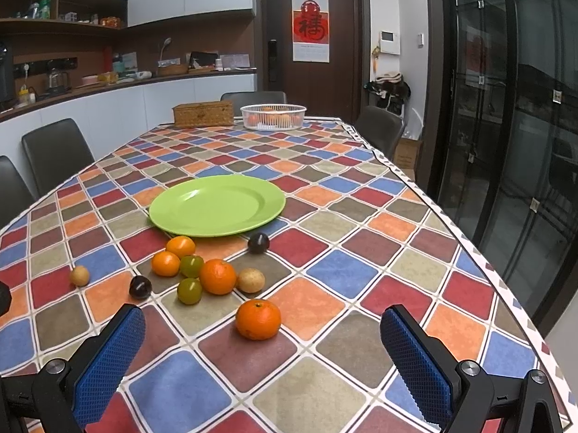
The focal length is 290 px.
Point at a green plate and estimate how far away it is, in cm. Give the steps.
Pixel: (218, 203)
Edge pixels: (149, 212), (285, 200)
Size in the image = √((285 - 149)² + (212 - 200)²) = 137 px
Physical size ≈ 21.8 cm
Depth = focal length · physical size / size in the image = 290 · 21.8 / 137 = 46.1 cm
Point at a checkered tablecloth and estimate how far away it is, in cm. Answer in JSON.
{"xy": [212, 403], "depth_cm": 18.8}
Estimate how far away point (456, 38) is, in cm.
130.5
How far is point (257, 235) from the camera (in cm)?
36.5
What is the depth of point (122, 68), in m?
2.096
